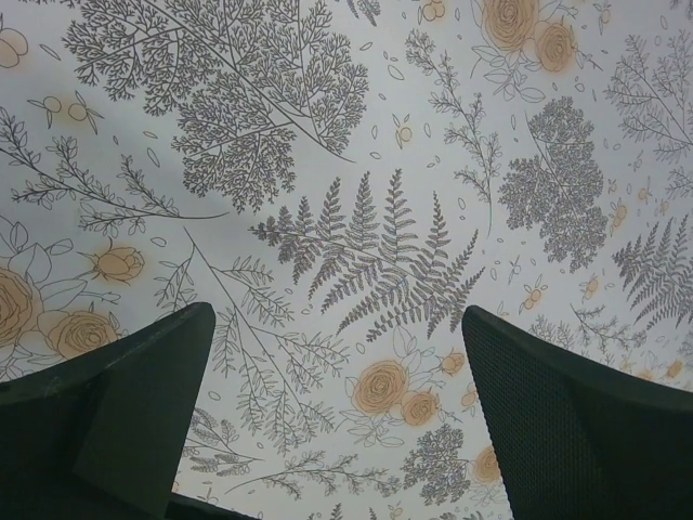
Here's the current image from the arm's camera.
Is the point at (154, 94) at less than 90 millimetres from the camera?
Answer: nope
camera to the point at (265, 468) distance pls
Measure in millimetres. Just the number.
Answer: 261
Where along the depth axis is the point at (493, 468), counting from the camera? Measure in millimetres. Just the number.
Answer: 350
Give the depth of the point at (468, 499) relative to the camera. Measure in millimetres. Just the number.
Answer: 349
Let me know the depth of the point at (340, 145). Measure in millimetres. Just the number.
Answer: 222
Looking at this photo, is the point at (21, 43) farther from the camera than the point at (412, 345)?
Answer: nope
